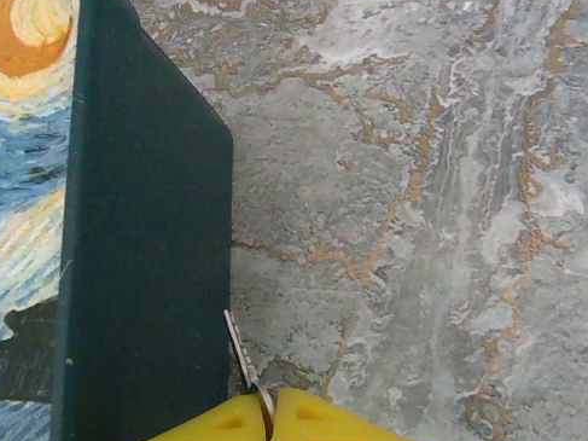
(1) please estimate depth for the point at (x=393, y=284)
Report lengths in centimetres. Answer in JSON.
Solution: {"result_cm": 13.1}
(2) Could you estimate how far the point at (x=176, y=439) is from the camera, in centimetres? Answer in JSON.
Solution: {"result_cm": 7.1}
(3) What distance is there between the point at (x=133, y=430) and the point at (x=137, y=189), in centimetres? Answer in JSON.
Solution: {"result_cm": 4.3}
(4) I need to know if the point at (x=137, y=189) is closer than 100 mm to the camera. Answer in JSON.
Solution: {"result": true}
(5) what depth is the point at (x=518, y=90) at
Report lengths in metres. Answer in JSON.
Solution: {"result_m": 0.134}
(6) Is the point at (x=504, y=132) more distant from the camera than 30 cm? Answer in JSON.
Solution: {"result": false}
